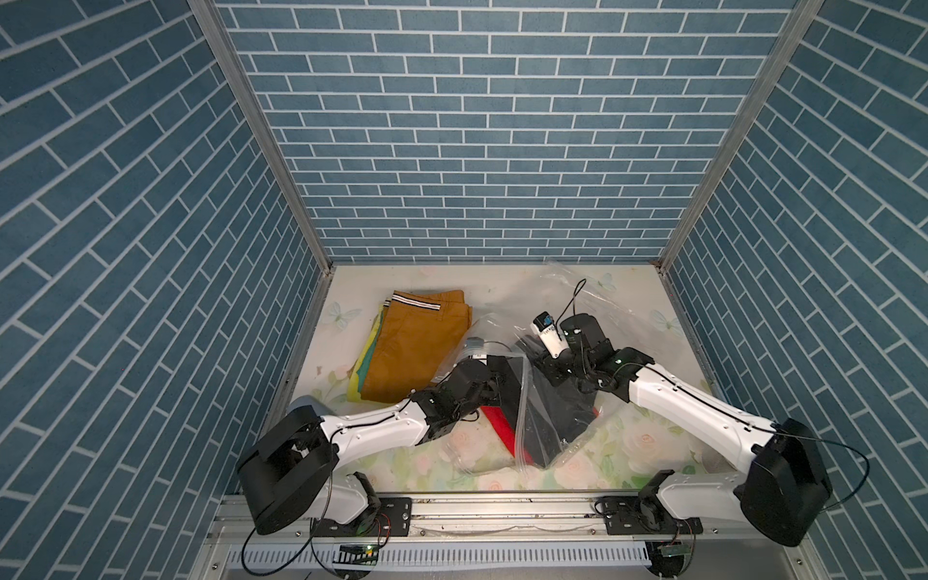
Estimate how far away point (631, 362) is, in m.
0.590
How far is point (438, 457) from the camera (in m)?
0.832
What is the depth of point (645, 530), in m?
0.734
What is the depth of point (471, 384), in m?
0.634
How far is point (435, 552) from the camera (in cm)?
71.7
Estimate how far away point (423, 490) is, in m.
0.788
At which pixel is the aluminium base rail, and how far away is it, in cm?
(463, 527), 74.4 cm
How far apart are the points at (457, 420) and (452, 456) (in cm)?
22.6
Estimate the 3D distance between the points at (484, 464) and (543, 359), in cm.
30.4
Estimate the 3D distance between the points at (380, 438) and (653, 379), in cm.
42.3
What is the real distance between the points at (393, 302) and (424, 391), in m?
0.349
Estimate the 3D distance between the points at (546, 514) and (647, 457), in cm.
27.8
